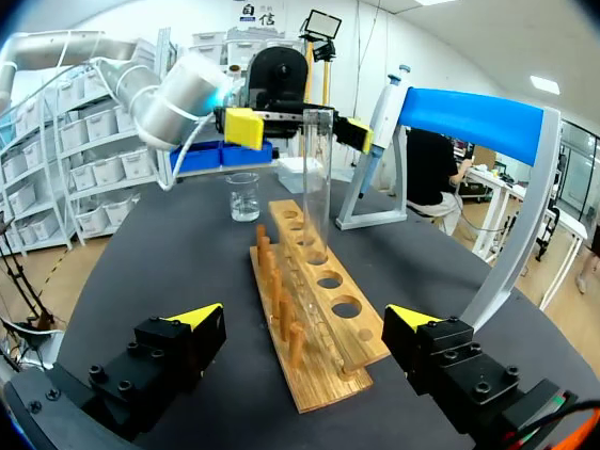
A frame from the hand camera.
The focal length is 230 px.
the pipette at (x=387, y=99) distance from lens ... 27.8 centimetres
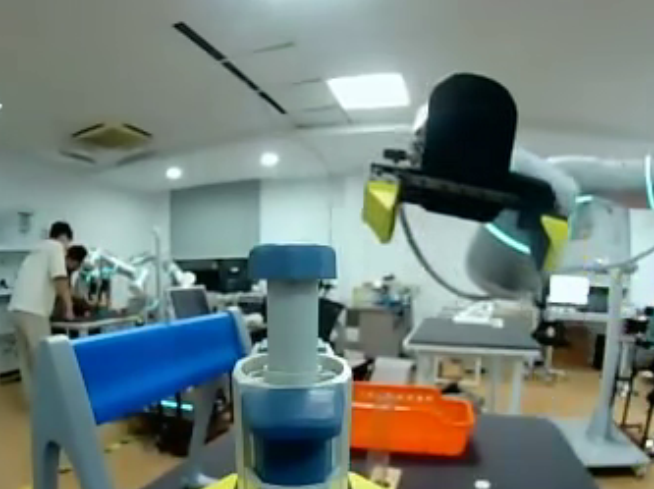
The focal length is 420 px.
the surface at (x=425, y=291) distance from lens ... 532.0 centimetres
